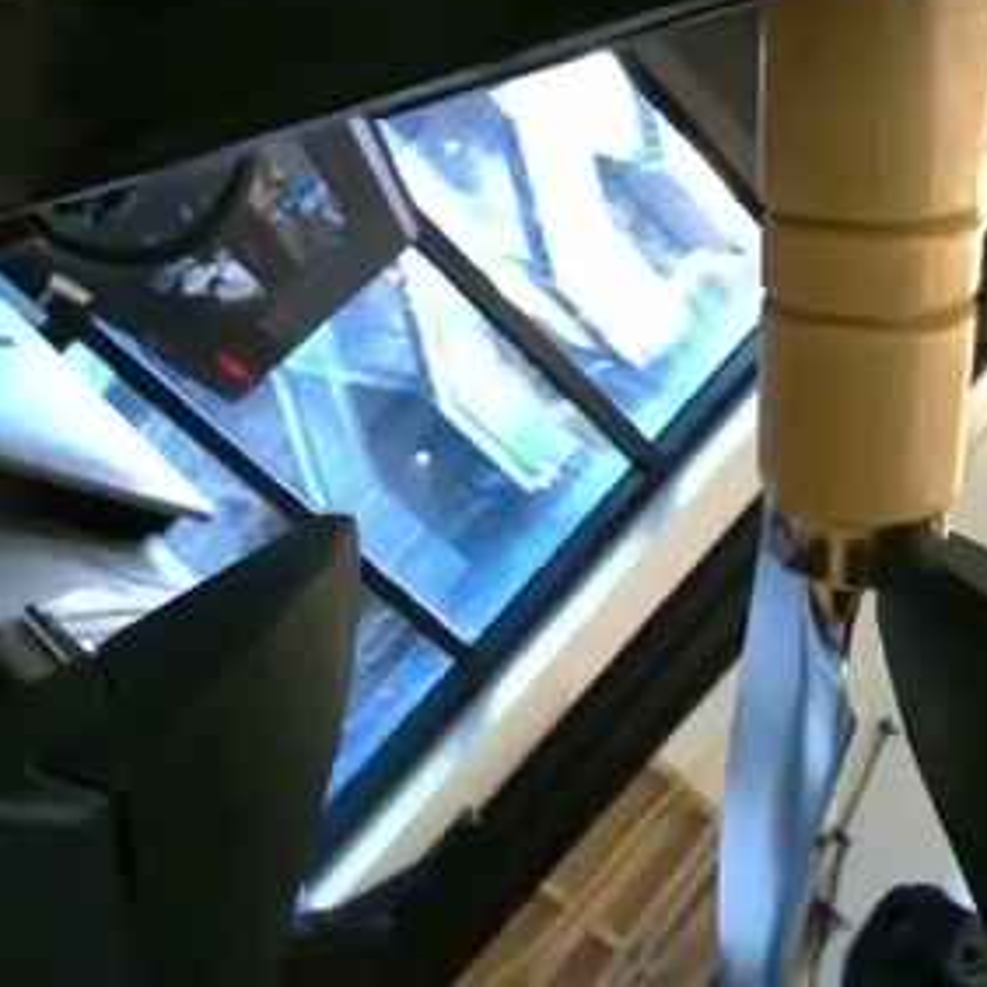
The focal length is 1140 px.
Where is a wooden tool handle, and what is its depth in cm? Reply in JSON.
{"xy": [887, 26], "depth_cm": 7.2}
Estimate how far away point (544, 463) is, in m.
3.510
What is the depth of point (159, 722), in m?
0.065
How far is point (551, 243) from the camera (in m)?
3.451
